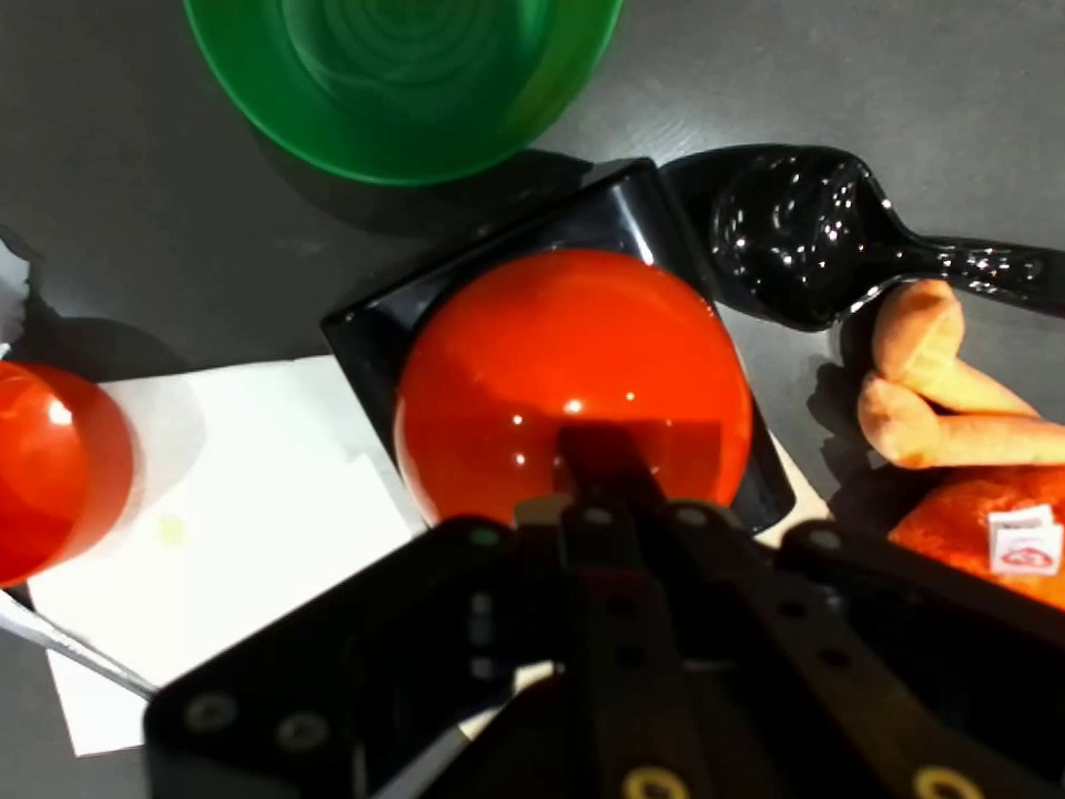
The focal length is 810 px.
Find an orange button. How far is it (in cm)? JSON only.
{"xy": [559, 356], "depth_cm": 17.6}
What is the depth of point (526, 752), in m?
0.083
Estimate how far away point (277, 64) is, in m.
0.254
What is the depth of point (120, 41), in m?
0.266
